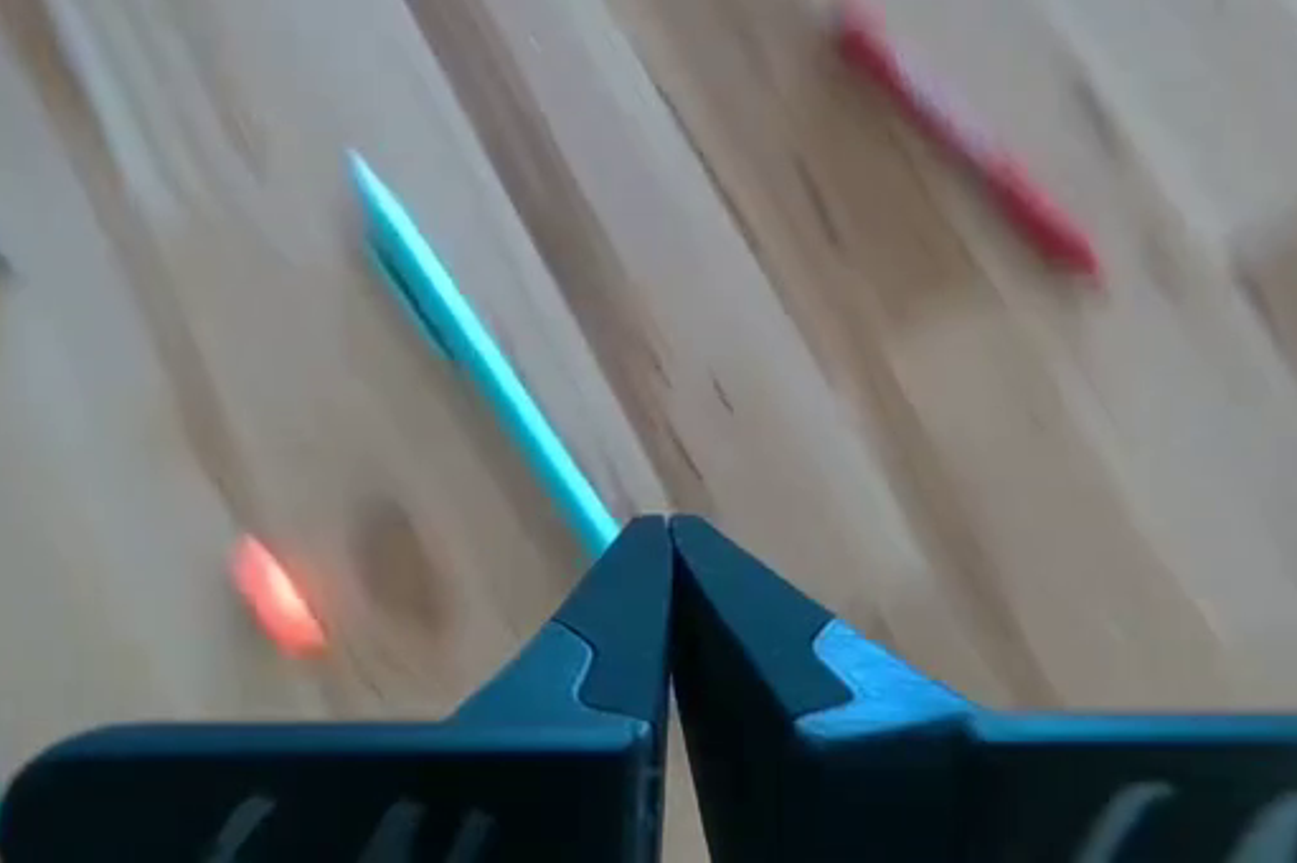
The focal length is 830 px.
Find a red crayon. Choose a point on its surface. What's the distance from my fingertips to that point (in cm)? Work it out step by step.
Where the fingertips would meet: at (676, 547), depth ~ 10.9 cm
Red crayon: at (963, 138), depth ~ 18.6 cm
Ahead = object depth - fingertip depth = 18.6 - 10.9 = 7.7 cm
Right of the fingertips ~ 7.3 cm
Down from the fingertips ~ -8.0 cm
Straight-line distance = sqrt(ahead**2 + right**2 + down**2) = sqrt(7.7**2 + 7.3**2 + (-8.0)**2) = 13.3 cm
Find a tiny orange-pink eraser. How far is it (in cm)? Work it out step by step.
Location: (277, 592)
Edges: (239, 539), (309, 651)
Size in pixels = sqrt((309 - 239)**2 + (651 - 539)**2) = 132 px
Real size ~ 3.1 cm
Depth = focal length * real size / size in pixels = 830 * 3.1 / 132 = 19.5 cm
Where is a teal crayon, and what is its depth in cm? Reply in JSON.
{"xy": [486, 374], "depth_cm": 19.0}
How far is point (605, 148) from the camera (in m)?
0.196
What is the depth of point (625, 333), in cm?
19.0
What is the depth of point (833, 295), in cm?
18.6
